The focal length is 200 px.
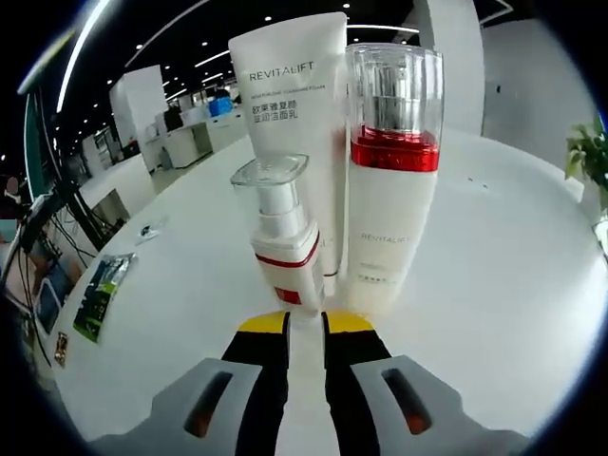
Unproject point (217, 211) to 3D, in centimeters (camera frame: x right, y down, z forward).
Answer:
(-13.5, -1.9, 28.7)

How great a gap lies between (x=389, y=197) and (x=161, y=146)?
4.36 meters

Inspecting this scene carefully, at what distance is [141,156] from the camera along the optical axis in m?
1.28

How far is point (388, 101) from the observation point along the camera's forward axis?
0.06 m

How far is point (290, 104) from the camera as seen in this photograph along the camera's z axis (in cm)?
7.7

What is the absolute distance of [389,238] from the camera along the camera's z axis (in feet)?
0.29

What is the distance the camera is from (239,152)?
523mm

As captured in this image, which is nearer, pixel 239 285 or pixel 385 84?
pixel 385 84

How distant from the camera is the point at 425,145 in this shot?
2.46 inches

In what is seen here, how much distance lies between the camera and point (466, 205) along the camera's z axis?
22.7 centimetres

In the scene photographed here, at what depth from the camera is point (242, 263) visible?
199 mm

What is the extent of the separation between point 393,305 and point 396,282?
0.159 ft

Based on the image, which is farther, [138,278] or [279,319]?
[138,278]

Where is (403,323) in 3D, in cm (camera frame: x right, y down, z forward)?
(7.5, 7.7, 12.8)

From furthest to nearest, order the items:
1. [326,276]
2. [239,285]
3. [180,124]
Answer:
1. [180,124]
2. [239,285]
3. [326,276]

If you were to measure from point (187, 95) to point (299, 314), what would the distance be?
20.074ft

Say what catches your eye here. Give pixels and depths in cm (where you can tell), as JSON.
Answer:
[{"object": "small pump bottle", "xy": [285, 253], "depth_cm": 8.6}, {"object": "white bottle", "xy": [391, 180], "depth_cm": 7.1}, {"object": "green packet", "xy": [100, 296]}, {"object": "white tube", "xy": [296, 114], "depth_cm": 7.9}, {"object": "white table", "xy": [494, 285]}]

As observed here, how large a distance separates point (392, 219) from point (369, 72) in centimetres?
6.3
